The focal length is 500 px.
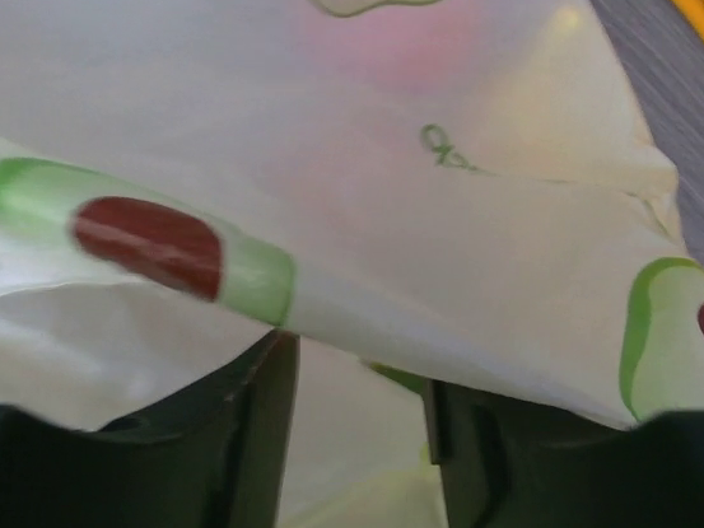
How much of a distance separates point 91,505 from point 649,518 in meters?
0.051

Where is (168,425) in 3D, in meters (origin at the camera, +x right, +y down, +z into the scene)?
(-0.027, 0.024, 0.075)

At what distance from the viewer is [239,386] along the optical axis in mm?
95

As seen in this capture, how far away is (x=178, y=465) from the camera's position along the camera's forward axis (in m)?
0.062

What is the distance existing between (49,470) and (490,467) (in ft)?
0.186

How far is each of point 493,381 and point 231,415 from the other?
5.1 centimetres

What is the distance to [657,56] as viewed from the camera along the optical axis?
0.249m

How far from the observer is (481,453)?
0.078 metres

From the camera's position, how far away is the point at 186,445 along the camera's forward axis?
0.213ft

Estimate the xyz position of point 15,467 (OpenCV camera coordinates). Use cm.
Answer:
(-2.7, 1.6, 3.9)

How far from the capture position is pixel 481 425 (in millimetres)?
80

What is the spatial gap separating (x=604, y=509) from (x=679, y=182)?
27.8 cm

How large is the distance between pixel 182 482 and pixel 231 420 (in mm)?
21

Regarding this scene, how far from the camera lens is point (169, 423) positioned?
0.251ft

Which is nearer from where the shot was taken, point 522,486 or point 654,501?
point 654,501

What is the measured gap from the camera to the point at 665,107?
25.5cm

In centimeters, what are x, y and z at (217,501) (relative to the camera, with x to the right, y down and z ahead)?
(-2.1, 3.7, 7.7)

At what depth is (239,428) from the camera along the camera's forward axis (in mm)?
89
